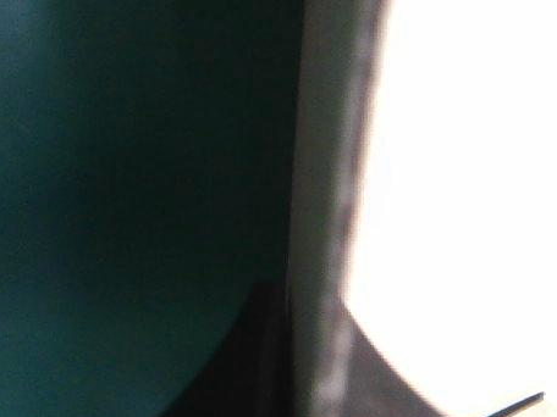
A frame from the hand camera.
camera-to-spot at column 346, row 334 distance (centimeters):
9
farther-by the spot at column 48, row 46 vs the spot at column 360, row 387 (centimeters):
3
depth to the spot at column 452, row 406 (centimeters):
19
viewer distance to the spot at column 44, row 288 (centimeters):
13
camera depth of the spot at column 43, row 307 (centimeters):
14
